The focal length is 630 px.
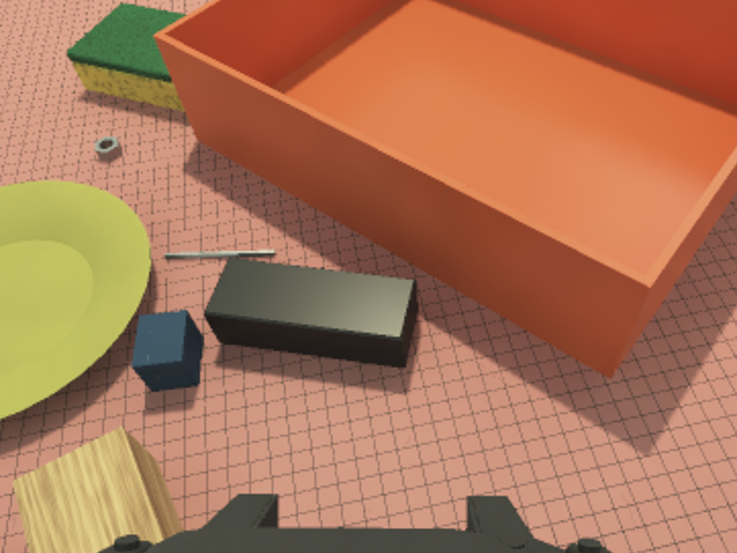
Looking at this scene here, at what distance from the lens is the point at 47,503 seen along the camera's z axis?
22.5 centimetres

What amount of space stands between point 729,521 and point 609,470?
0.047 metres

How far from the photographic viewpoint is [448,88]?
394 mm

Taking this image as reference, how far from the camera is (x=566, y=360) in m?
0.273

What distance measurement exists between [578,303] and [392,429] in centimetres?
9.3

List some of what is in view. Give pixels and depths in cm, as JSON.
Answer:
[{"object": "nut", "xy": [109, 147], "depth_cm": 38.3}, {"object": "plate", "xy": [15, 298], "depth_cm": 32.4}, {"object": "block", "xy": [92, 503], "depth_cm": 22.3}, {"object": "sponge", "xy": [127, 56], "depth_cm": 40.2}, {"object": "bin", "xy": [503, 107], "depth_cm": 37.9}]

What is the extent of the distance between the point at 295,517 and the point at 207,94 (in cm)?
21.8

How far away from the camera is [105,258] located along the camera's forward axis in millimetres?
327

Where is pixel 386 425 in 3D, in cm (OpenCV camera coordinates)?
(0.8, 6.3, 26.4)

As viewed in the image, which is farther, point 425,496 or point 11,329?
point 11,329

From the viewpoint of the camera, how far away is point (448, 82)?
0.398 m

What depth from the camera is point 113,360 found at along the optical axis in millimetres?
300

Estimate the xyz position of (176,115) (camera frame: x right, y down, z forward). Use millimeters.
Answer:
(-116, -98, 408)

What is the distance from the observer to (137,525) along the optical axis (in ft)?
0.710

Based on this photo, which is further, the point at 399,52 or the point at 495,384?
the point at 399,52

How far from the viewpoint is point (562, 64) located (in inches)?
15.70

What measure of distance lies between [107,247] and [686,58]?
33.7cm
